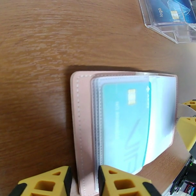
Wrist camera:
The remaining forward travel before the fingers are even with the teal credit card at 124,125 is 24 mm.
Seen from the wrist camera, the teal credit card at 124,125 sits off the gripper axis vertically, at 21 mm up.
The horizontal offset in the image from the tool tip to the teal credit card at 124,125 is 27 mm right.
